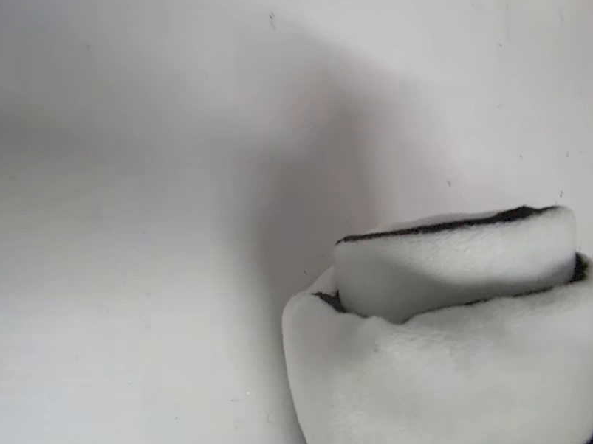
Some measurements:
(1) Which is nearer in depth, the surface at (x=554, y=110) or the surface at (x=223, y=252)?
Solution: The surface at (x=223, y=252) is nearer.
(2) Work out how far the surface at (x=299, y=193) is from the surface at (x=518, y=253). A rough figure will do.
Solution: Best guess: 111 mm.
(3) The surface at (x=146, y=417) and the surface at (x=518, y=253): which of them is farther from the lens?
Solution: The surface at (x=146, y=417), by depth.
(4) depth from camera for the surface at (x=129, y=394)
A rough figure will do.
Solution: Close to 174 mm.
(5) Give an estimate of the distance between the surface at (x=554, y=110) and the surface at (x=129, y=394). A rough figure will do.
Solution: roughly 390 mm
